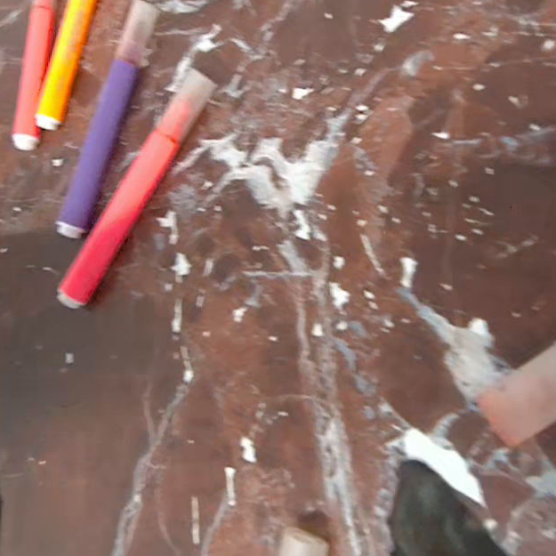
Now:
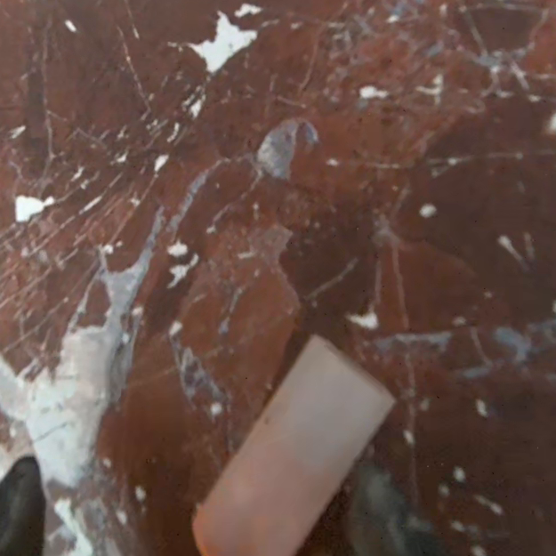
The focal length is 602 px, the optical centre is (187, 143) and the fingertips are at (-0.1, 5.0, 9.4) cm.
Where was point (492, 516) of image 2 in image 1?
[486, 216]
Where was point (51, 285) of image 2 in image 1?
[305, 124]
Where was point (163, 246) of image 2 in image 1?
[355, 107]
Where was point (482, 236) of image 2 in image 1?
[502, 97]
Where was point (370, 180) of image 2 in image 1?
[454, 75]
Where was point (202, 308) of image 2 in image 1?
[369, 131]
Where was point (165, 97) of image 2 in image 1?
[366, 44]
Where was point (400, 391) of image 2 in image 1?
[452, 164]
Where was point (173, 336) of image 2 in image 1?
[354, 144]
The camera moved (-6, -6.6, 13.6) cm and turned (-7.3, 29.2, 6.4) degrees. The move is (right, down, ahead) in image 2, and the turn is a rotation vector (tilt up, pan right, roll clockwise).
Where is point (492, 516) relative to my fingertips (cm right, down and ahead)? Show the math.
In image 1: (486, 216)
Lens distortion: small
Corrected for the turn = (486, 216) rotated by (7.3, -29.2, -6.4) degrees = (159, 120)
Disparity in y = 120 - 516 = -396 px
Pixels from centre = 120 - 143 = -23 px
Depth = (focal length * move down - pixels from centre * move ahead) / disparity = (602 * (-6.6) - (-23) * 13.6) / (-396) = (-3973.2 - (-312.8)) / (-396) = -3660.4 / (-396) = 9.2 cm
Right of the camera ≈ 4.7 cm
Down from the camera ≈ 5.4 cm
Offset = (right, down, depth) - fingertips = (4.7, 5.4, 9.2) - (-0.1, 5.0, 9.4) = (4.8, 0.4, -0.2) cm
Between the fingers? maybe
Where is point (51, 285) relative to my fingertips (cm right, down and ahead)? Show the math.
In image 1: (305, 124)
Lens distortion: small
Corrected for the turn = (305, 124) rotated by (7.3, -29.2, -6.4) degrees = (-18, 47)
Disparity in y = 47 - 285 = -238 px
Pixels from centre = 47 - 143 = -96 px
Depth = (focal length * move down - pixels from centre * move ahead) / disparity = (602 * (-6.6) - (-96) * 13.6) / (-238) = (-3973.2 - (-1305.6)) / (-238) = -2667.6 / (-238) = 11.2 cm
Right of the camera = (x - centre x) * depth / focal length = (51 - 187) * 11.2 / 602 = -2.5 cm
Down from the camera = (y - centre y) * depth / focal length = (285 - 143) * 11.2 / 602 = 2.6 cm
Offset = (right, down, depth) - fingertips = (-2.5, 2.6, 11.2) - (-0.1, 5.0, 9.4) = (-2.4, -2.4, 1.8) cm
Between the fingers? no
